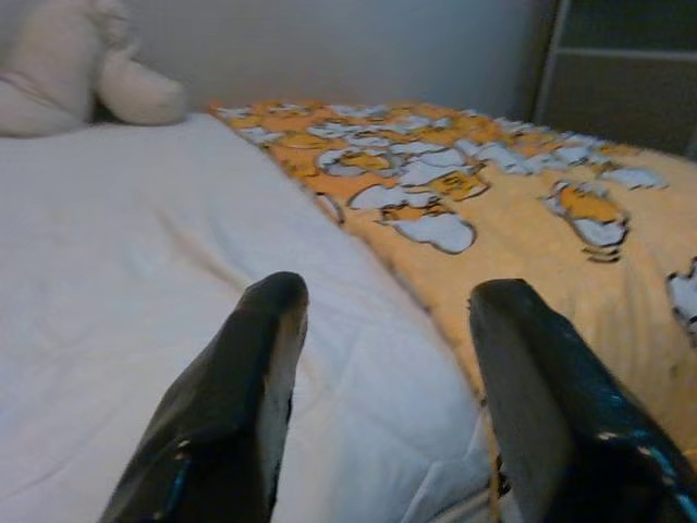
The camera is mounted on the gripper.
What's the depth of the point at (x=209, y=353) in this frame, in cm? Roughly is fine. Tell me briefly. Answer: The point at (x=209, y=353) appears at a camera distance of 7 cm.
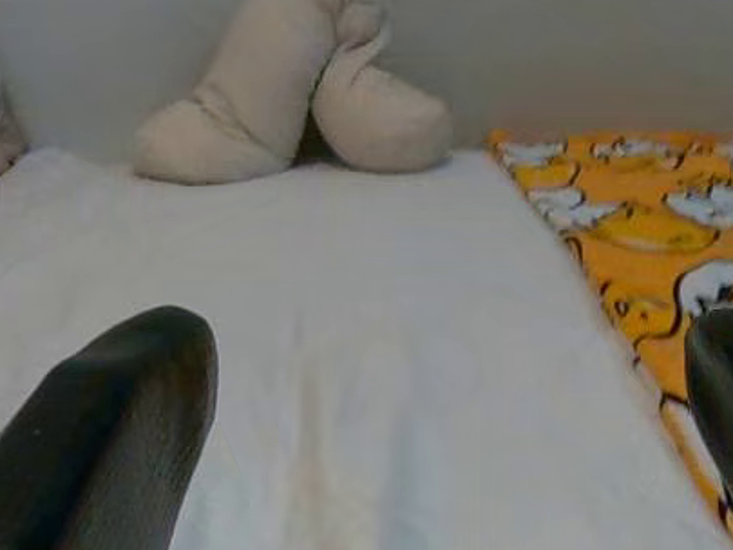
What's the depth of the cream plush toy seen at (x=290, y=76) in this frame, in cm? Roughly is fine. Tell me briefly. Answer: The cream plush toy seen at (x=290, y=76) appears at a camera distance of 103 cm.
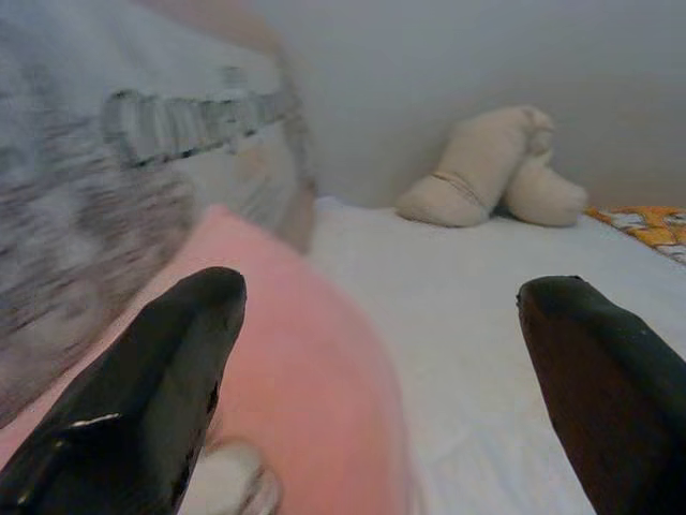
What's the depth of the pink pillow seen at (x=291, y=397) in this frame, in cm? Roughly is fine. Tell me briefly. Answer: The pink pillow seen at (x=291, y=397) appears at a camera distance of 21 cm.
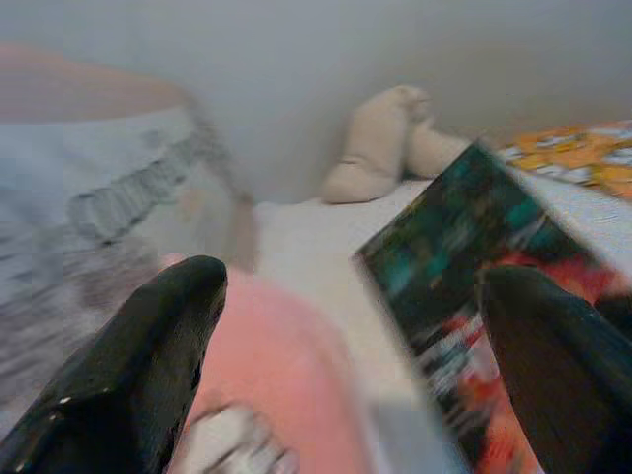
What's the depth of the pillow seen at (x=286, y=385) in this frame, in cm? Roughly is fine. Tell me briefly. Answer: The pillow seen at (x=286, y=385) appears at a camera distance of 31 cm.
